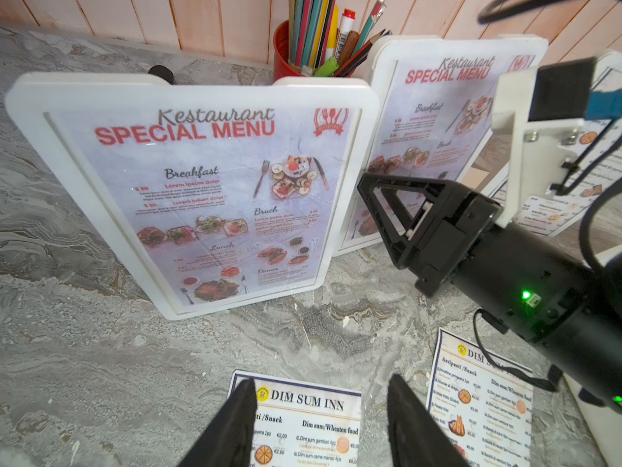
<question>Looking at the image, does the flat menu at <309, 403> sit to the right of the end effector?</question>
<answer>No.</answer>
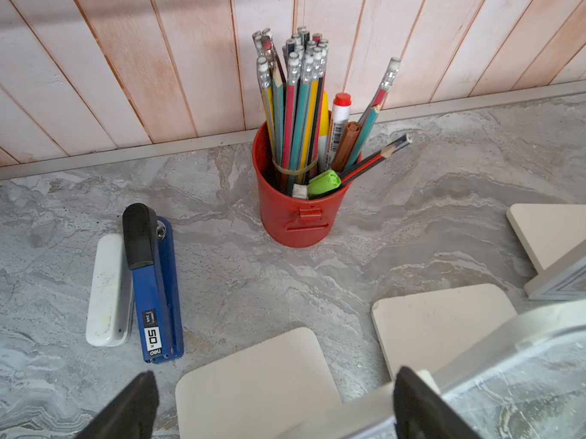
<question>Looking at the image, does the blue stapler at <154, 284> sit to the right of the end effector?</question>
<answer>No.</answer>
